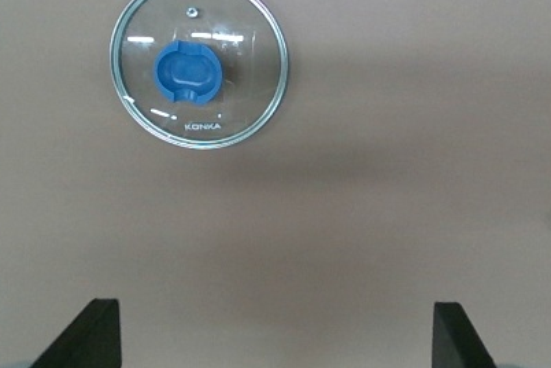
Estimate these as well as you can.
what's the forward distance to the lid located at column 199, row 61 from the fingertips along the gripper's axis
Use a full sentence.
Counting only the direction the gripper points, the lid located at column 199, row 61 is ahead of the jaw tips by 12.2in.
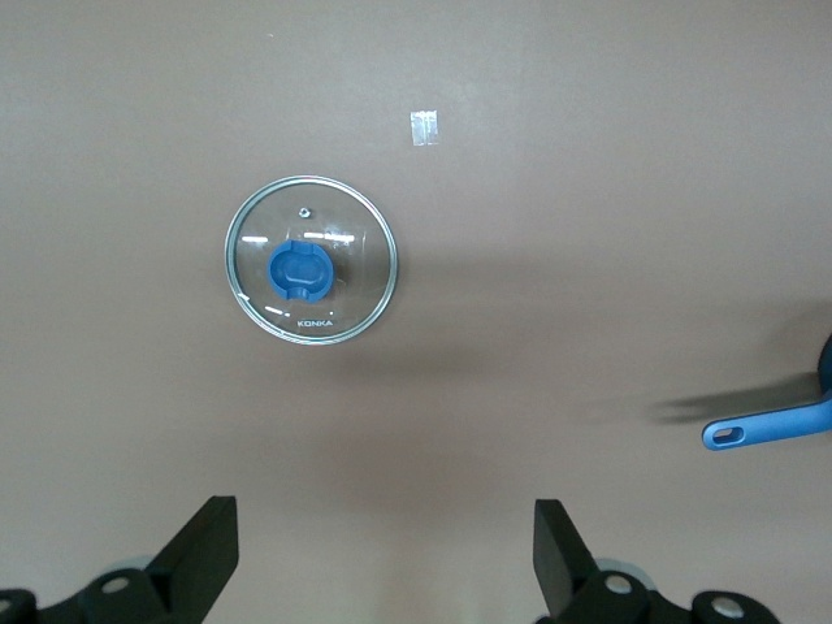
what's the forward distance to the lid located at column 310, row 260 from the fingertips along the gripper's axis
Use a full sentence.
Counting only the direction the gripper points, the lid located at column 310, row 260 is ahead of the jaw tips by 11.8in.
